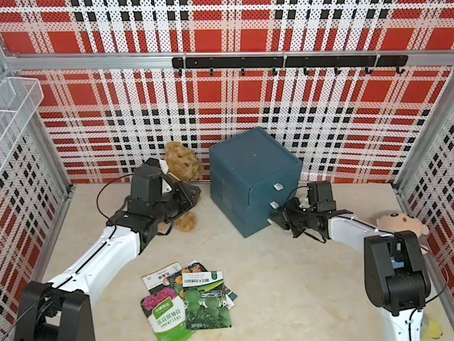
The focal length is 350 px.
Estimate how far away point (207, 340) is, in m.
0.90
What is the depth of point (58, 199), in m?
1.26
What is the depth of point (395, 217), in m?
1.03
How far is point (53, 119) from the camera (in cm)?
108.1
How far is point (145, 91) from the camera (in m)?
1.01
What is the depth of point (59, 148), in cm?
117.2
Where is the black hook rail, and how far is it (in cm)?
(399, 62), 90.9 cm
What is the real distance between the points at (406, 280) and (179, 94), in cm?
75.9
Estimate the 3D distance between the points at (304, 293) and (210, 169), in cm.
45.6
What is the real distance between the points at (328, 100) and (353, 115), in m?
0.10
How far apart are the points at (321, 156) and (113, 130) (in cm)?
70.1
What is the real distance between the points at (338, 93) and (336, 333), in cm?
66.9
